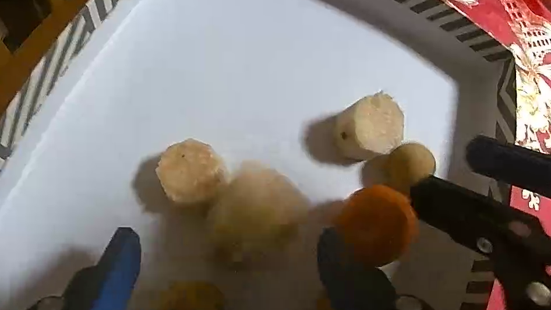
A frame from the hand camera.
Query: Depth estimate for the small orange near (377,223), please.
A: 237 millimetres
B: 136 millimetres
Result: B
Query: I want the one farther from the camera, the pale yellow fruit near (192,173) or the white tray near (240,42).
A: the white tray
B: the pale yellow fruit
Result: A
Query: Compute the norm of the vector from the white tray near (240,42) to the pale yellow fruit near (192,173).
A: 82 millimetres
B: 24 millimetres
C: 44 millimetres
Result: A
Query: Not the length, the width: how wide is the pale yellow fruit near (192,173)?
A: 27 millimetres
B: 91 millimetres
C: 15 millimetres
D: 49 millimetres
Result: A
